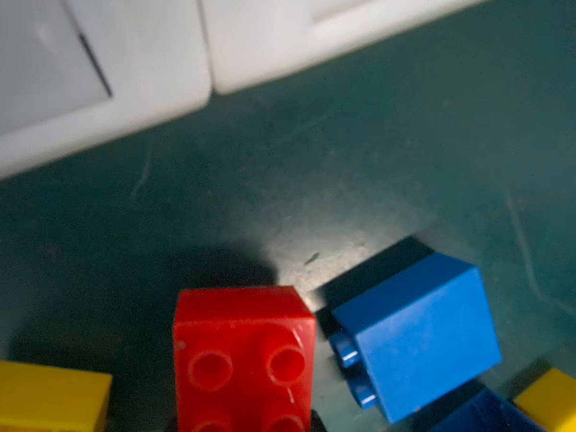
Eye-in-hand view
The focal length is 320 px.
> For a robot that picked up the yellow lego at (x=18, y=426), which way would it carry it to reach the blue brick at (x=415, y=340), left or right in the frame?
right
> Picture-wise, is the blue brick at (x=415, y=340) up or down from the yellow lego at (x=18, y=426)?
up
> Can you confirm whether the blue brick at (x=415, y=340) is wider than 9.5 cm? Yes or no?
no
